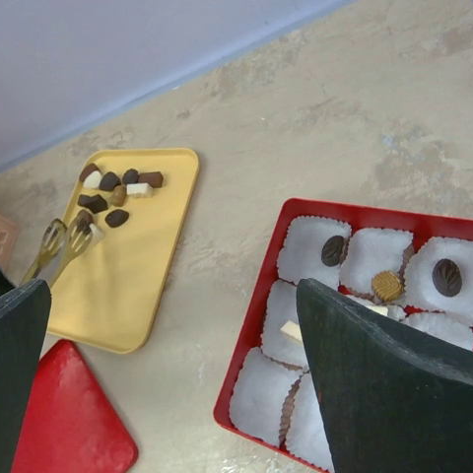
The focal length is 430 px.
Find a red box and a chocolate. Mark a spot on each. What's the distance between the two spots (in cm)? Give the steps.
Red box: pixel (428, 226), depth ≈ 42.2 cm
Chocolate: pixel (445, 270), depth ≈ 41.0 cm
Offset across the image ≈ 4.4 cm
Depth offset = 42.2 − 41.0 = 1.2 cm
Distance = √(offset across the image² + depth offset²) = √(4.4² + 1.2²) = 4.6 cm
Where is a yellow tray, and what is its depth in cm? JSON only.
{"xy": [108, 285], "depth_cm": 60.9}
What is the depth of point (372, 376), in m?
0.093
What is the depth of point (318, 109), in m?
0.568
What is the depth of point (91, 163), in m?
0.709
